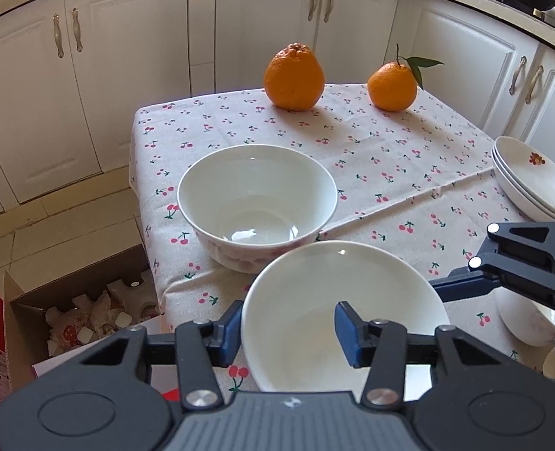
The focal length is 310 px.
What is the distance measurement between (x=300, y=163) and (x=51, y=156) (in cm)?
102.1

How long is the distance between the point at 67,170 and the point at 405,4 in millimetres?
1454

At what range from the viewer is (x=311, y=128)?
379mm

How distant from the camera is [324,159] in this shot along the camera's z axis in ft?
1.087

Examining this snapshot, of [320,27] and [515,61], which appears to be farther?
[320,27]

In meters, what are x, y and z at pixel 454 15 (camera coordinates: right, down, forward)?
(0.618, -0.764, 0.771)

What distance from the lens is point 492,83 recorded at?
2.482 ft

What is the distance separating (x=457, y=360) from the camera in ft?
0.218

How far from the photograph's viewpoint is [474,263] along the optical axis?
0.151m

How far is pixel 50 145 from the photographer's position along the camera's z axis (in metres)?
0.810

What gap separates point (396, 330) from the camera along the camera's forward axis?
9.3 centimetres

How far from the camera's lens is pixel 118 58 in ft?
2.455

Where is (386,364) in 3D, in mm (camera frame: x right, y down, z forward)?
(28, 36, 70)

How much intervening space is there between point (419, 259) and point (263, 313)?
16.2 cm

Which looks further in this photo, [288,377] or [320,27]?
[320,27]

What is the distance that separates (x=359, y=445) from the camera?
0.039 metres

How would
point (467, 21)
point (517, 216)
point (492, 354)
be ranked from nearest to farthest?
point (492, 354), point (517, 216), point (467, 21)

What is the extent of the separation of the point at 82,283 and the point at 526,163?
816mm

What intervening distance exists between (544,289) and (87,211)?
4.105 feet

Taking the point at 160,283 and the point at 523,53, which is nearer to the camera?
the point at 160,283

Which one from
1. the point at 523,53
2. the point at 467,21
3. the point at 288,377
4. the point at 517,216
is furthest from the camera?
the point at 467,21

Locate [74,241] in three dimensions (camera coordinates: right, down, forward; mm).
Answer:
(-724, 52, 924)

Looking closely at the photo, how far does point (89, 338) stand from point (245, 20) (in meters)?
1.001
